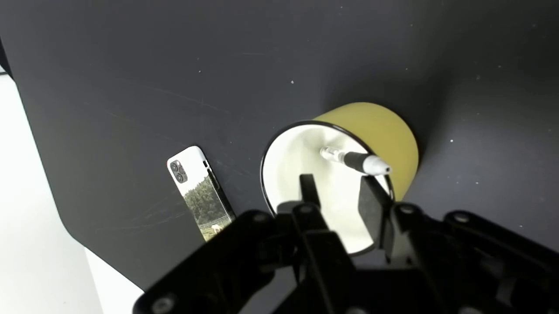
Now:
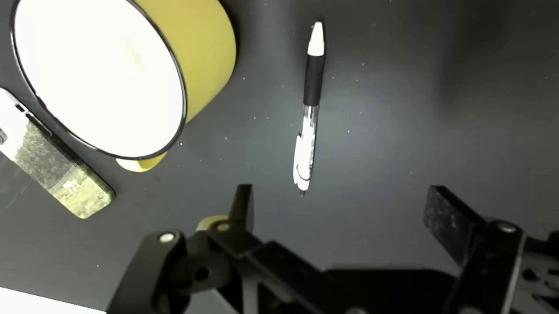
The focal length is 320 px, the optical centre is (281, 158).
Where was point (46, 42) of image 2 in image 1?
[279, 167]
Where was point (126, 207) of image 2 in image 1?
hidden
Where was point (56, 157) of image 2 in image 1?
[216, 204]
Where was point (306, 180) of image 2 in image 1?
hidden
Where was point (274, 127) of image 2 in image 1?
hidden
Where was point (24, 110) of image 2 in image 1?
[207, 166]
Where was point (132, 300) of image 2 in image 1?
on the gripper
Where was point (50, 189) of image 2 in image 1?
[200, 225]
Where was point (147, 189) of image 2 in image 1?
hidden
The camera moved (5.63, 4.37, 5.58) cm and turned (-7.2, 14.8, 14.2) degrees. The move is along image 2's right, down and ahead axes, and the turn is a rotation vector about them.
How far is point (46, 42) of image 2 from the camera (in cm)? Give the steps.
Same point in image 1: (279, 167)
Lens distortion: small
With the camera's turn undone = (279, 167) rotated by (7.2, -14.8, -14.2) degrees = (192, 137)
Disparity in x = 192 − 46 = 146 px
Pixels from centre = 192 − 281 = -89 px
Depth = (focal length × move right − pixels from centre × move ahead) / disparity = (320 × 5.63 − (-89) × 5.58) / 146 = (1801.6 − (-496.62)) / 146 = 2298.22 / 146 = 15.7 cm
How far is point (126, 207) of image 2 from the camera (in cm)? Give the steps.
Same point in image 1: hidden, so can't triangulate
Depth by eye ≈ 36.2 cm
